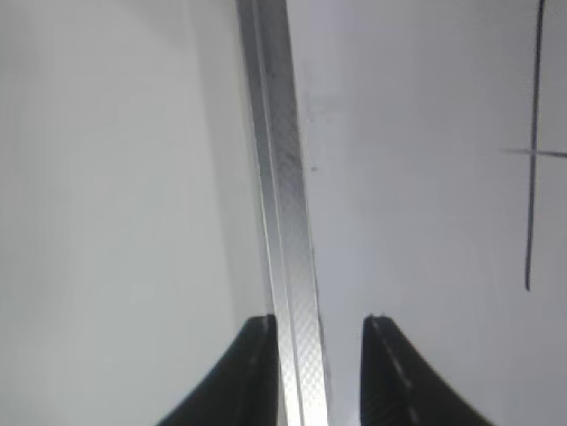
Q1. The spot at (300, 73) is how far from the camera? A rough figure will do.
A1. Around 20 centimeters

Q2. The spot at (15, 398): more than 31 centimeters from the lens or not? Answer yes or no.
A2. No

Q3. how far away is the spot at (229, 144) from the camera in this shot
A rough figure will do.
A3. Around 20 centimeters

